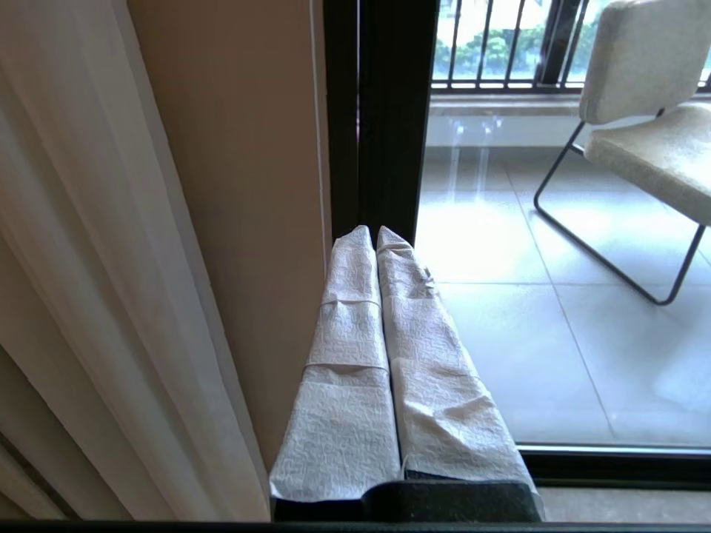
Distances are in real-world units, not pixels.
From point (136,155) to point (117,98) it is 5 cm.
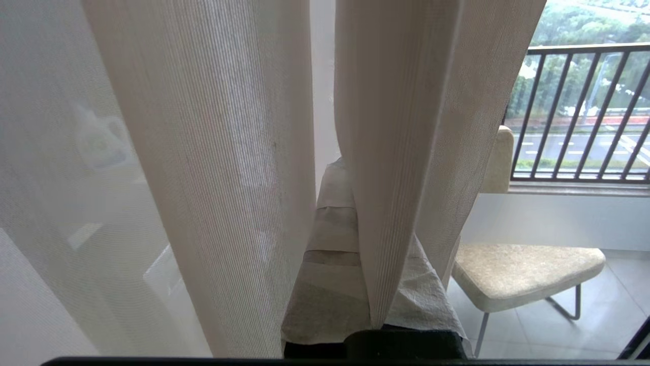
From point (477,236) to point (541,251) it is 23 cm.
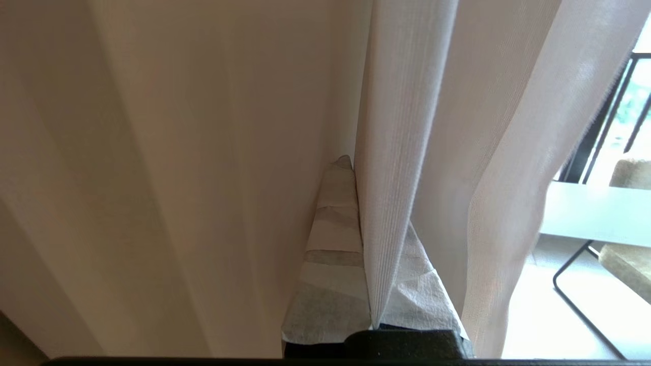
From point (585,335) to point (541,334) it is 16 cm.
